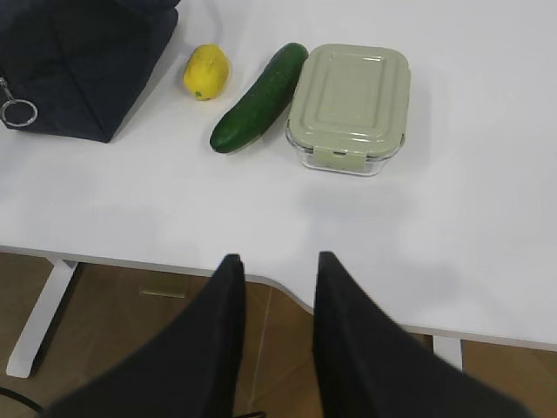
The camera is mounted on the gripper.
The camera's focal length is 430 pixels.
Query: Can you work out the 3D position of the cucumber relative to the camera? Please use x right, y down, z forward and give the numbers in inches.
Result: (-0.9, -3.3, 16.7)
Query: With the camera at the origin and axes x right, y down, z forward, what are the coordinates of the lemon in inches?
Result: (-3.1, -5.2, 18.0)
